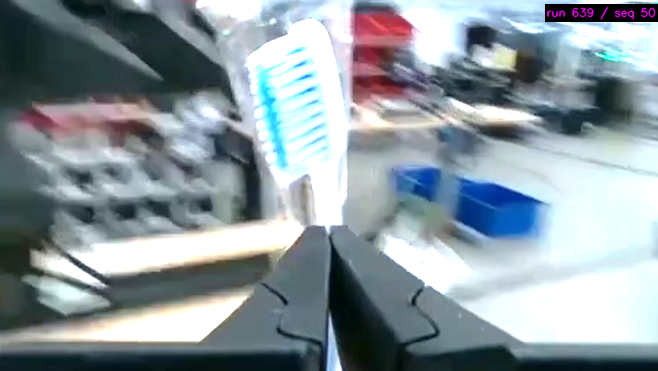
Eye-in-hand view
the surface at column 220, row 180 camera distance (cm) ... 220
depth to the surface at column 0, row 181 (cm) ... 40
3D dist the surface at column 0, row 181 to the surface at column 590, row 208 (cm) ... 396
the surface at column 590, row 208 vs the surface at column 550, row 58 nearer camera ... surface at column 590, row 208
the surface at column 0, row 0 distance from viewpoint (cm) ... 15
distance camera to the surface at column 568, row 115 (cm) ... 521
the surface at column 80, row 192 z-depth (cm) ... 190
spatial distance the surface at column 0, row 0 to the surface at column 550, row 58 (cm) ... 566
